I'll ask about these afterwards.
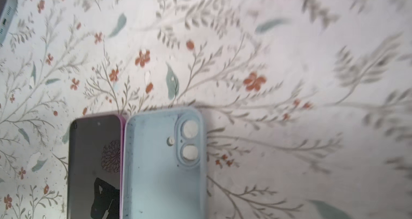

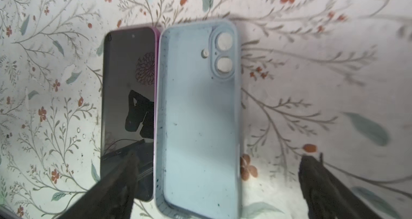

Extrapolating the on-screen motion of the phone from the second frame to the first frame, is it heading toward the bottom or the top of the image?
The bottom

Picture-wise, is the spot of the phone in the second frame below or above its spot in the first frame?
Above

